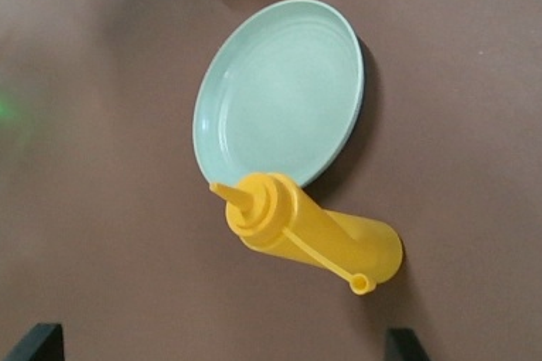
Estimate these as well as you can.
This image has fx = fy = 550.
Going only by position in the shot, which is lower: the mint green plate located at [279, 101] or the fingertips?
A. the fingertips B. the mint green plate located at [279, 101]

A.

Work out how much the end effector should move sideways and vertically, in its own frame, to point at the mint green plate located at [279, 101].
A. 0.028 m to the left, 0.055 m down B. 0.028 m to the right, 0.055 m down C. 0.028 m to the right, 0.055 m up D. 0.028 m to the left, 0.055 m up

C.

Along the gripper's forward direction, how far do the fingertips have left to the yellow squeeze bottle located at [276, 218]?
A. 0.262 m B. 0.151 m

B.

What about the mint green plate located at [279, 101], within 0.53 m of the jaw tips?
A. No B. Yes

B.

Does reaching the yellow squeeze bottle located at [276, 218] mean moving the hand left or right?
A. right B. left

A.

